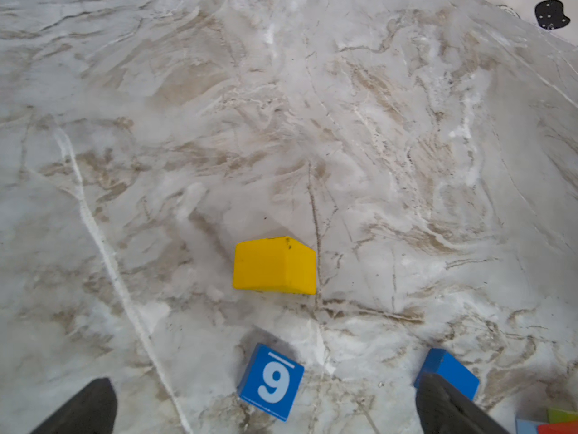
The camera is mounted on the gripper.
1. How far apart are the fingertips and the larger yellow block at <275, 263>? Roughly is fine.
I estimate 99 millimeters.
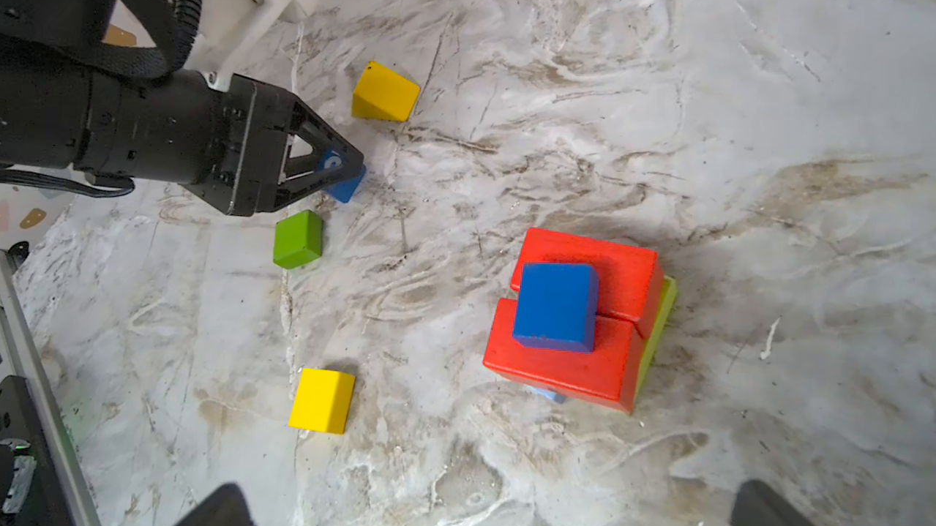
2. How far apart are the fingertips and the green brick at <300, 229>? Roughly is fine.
I estimate 280 millimeters.
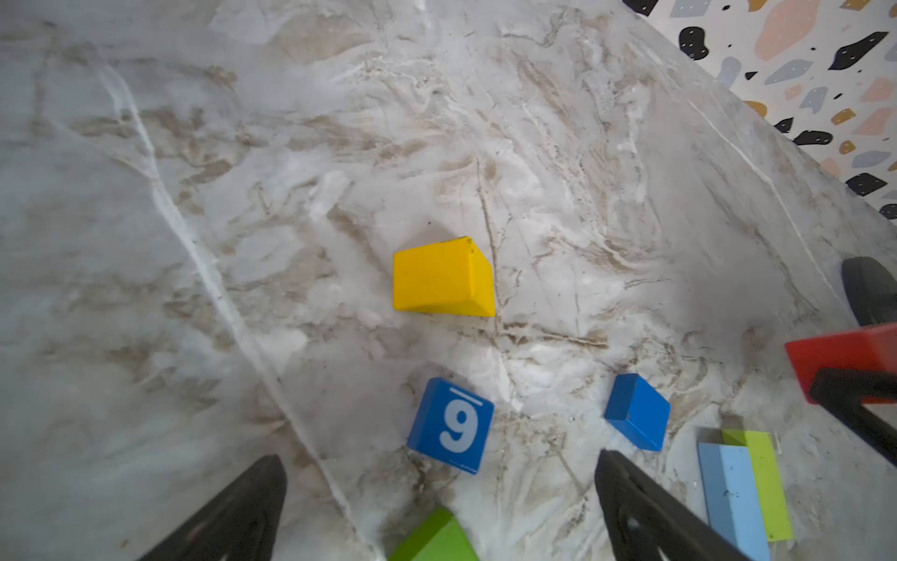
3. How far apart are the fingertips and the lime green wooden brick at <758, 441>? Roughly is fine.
I estimate 251 millimeters.
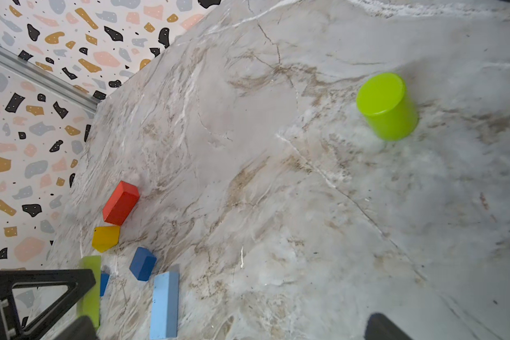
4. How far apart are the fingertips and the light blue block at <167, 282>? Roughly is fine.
I estimate 225 millimeters.
